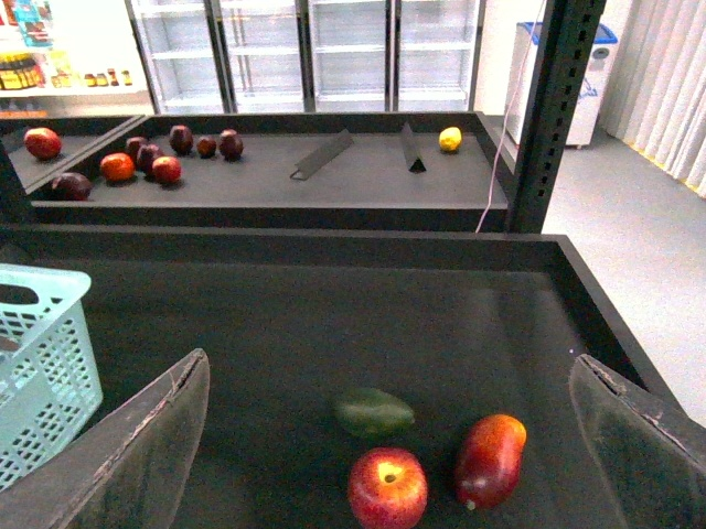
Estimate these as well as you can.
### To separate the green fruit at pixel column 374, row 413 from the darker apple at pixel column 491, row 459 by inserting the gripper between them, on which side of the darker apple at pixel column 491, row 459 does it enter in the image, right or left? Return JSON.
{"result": "left"}

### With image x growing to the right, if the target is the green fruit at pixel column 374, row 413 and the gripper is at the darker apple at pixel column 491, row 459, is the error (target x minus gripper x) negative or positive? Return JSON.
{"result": "negative"}

